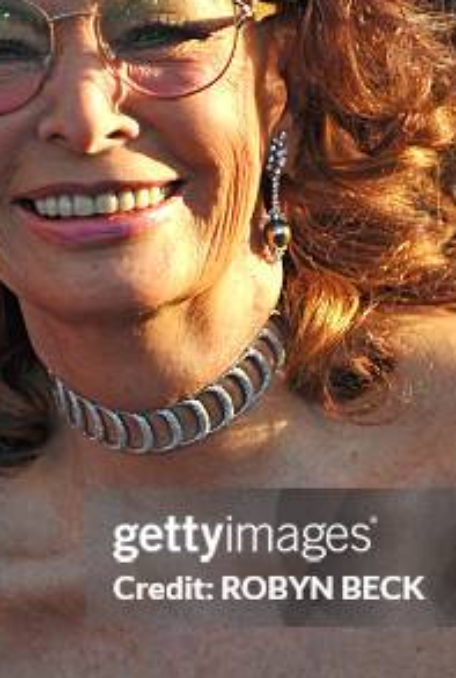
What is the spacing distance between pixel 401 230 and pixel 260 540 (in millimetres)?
357

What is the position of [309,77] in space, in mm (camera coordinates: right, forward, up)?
(76, 4519, 245)

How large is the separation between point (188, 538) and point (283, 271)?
27cm

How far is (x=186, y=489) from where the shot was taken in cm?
457

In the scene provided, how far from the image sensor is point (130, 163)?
4186 mm

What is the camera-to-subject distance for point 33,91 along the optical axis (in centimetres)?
423

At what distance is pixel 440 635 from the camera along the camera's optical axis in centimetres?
440

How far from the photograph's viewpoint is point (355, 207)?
183 inches

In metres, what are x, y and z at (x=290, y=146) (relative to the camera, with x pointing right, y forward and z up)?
(0.06, 4.55, 0.18)

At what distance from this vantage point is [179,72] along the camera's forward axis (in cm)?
422

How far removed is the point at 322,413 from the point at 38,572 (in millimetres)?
347

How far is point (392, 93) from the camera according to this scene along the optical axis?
4.63 m

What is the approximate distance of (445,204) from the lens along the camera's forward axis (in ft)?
15.9

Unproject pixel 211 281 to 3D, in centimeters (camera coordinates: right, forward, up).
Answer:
(-1, 437, 5)

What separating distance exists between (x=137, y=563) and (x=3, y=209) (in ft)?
1.42

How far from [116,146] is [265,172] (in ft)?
1.13

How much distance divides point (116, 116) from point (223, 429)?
0.47 metres

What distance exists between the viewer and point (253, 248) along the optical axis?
4508mm
